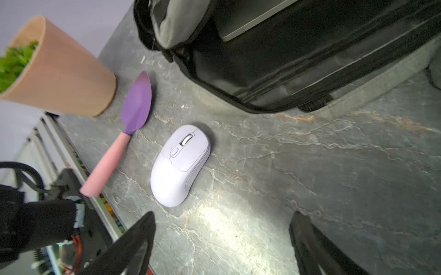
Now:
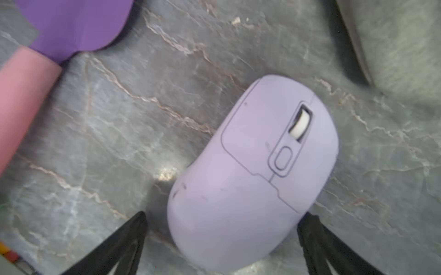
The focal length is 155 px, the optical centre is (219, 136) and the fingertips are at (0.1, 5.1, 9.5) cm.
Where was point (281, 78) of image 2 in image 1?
[187, 125]
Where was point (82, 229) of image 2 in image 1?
[130, 195]
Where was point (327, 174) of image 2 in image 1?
[200, 156]
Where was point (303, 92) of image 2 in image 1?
[192, 129]
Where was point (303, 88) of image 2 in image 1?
[193, 127]
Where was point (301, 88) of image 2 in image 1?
[192, 127]
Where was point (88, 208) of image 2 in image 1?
[132, 186]
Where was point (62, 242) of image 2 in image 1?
[124, 200]
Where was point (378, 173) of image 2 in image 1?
[245, 160]
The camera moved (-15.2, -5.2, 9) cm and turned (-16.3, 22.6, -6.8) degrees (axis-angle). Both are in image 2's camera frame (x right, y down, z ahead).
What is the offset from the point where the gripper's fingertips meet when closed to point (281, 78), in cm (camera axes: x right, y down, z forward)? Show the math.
Match in image 1: (187, 125)
Lens distortion: small
Without the rotation = (187, 125) rotated by (16.3, -22.6, 6.8) degrees = (113, 62)
Shift in x = 113 - 281 = -168 px
Pixels from centre = 113 - 219 = -106 px
Depth = (focal length * move right - pixels from centre * move ahead) / shift = (155 * (-15.2) - (-106) * 9) / (-168) = (-2356 - (-954)) / (-168) = -1402 / (-168) = 8.3 cm
Right of the camera ~ 3.4 cm
Down from the camera ~ -2.9 cm
Offset = (right, down, depth) - fingertips = (3.4, -2.9, 8.3) - (0.1, 5.1, 9.5) = (3.3, -8.0, -1.2) cm
Would the fingertips close on that exact spot? no
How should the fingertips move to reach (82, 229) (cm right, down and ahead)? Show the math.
Match in image 1: (130, 195)
Lens distortion: small
Without the rotation = (130, 195) rotated by (16.3, -22.6, 6.8) degrees = (23, 143)
Shift in y = 143 - 229 = -86 px
Pixels from centre = 143 - 136 = 7 px
Depth = (focal length * move down - pixels from centre * move ahead) / shift = (155 * (-5.2) - 7 * 9) / (-86) = (-806 - 63) / (-86) = -869 / (-86) = 10.1 cm
Right of the camera ~ -9.0 cm
Down from the camera ~ 5.8 cm
Offset = (right, down, depth) - fingertips = (-9.0, 5.8, 10.1) - (0.1, 5.1, 9.5) = (-9.1, 0.7, 0.6) cm
Would the fingertips close on that exact spot? no
